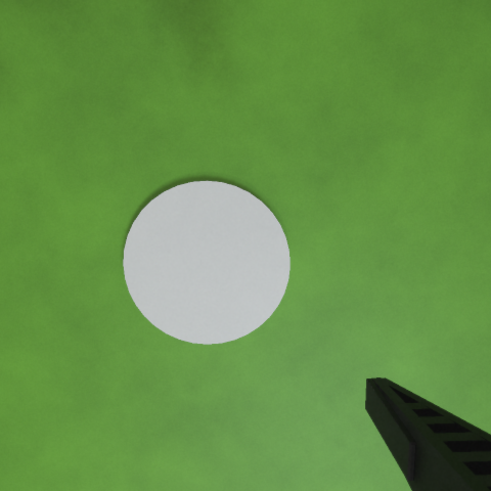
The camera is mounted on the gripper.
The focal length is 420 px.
How far is the coaster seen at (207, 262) displaced sideways from the gripper fingers? 0.3 centimeters right.
Could you estimate how far point (173, 480) is from the fingertips of the gripper? ~20.0 centimeters.
Suppose you drive the end effector forward by 7 centimeters. Would you still come up short of the coaster? Return a boolean. True
Give the up/down error between the gripper's forward axis and the coaster, measured in the wrist camera view. 0.7 centimeters up.
